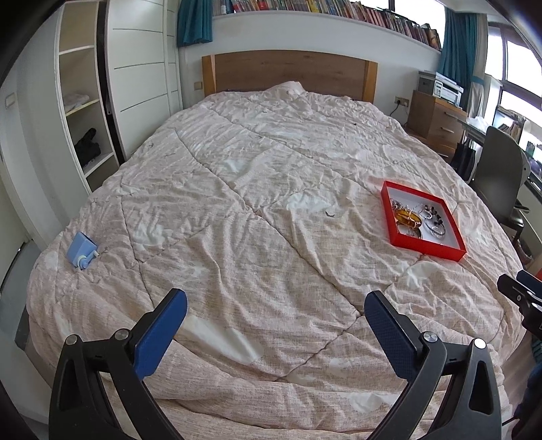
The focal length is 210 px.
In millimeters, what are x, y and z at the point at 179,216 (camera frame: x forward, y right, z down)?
(415, -207, -29)

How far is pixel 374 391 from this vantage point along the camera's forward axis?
0.193 m

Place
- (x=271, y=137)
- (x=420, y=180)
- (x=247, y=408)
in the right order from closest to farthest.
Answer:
1. (x=247, y=408)
2. (x=420, y=180)
3. (x=271, y=137)

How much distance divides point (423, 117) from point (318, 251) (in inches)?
76.84

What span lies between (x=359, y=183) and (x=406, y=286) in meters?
0.315

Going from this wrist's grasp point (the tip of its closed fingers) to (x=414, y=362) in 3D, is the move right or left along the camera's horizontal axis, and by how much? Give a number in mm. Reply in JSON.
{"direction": "right", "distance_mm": 51}

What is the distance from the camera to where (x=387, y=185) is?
1.619 feet

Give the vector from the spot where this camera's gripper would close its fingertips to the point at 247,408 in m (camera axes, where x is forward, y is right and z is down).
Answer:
(0.035, -0.031, 0.162)

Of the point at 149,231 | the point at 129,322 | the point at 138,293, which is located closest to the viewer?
the point at 129,322

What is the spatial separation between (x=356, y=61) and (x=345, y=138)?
4.112ft

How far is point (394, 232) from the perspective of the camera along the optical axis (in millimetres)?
367

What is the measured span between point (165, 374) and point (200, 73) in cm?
214.9

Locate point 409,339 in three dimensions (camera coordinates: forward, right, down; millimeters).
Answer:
(61, 52, 43)

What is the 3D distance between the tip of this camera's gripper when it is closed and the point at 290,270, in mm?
219

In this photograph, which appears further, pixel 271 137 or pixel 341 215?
pixel 271 137

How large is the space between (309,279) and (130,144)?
135.2 centimetres

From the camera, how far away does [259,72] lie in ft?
4.686

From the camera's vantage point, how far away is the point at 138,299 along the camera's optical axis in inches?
10.97

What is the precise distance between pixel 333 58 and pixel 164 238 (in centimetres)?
189.3

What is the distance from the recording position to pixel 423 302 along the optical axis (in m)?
0.273

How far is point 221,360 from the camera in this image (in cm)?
22.9

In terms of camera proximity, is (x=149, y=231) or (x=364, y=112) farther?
(x=364, y=112)

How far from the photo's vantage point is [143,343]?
5.9 centimetres

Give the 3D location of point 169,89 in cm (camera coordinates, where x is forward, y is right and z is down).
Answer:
(130.8, -90.4, -119.5)

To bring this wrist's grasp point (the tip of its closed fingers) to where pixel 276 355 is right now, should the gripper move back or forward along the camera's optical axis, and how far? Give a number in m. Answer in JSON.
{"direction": "forward", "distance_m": 0.104}

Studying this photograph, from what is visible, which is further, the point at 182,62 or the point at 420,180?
the point at 182,62

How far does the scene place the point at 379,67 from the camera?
1.298 metres
